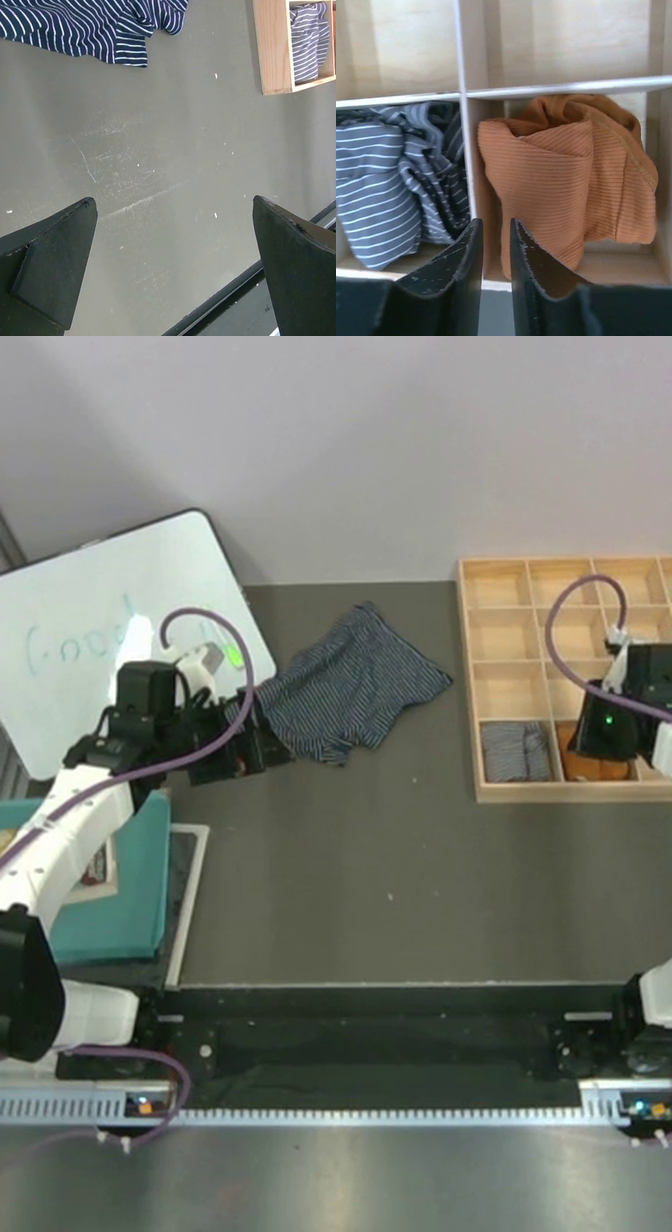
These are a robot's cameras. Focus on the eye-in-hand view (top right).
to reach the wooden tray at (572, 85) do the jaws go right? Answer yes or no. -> Yes
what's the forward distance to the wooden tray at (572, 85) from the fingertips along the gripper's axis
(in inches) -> 1.9
